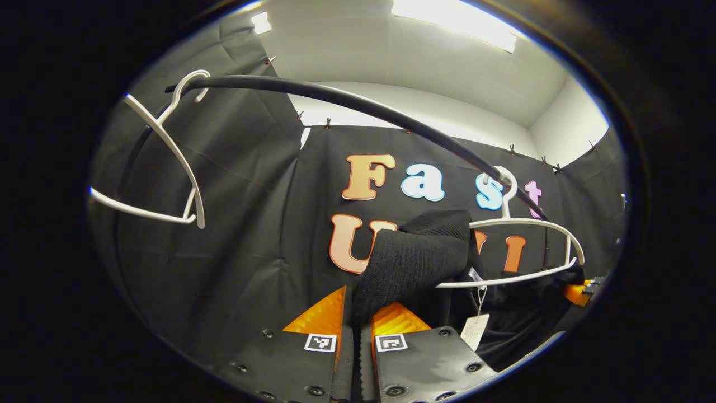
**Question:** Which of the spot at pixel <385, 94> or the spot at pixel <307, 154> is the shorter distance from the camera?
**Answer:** the spot at pixel <307, 154>

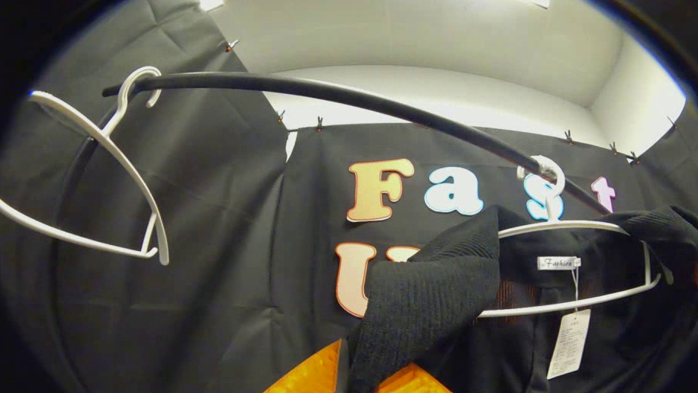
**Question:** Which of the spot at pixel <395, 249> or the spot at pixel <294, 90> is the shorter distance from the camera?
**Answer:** the spot at pixel <294, 90>

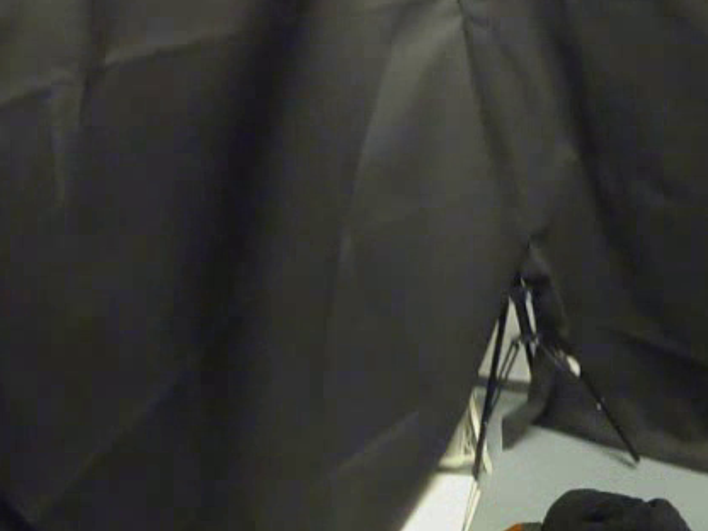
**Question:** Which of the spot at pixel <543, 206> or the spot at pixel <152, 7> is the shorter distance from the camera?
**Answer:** the spot at pixel <152, 7>

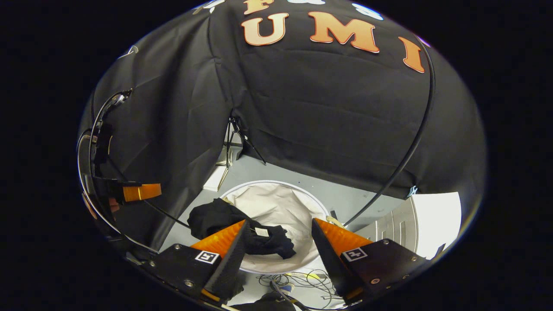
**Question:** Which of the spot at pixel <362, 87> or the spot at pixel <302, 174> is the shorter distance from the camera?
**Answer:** the spot at pixel <362, 87>

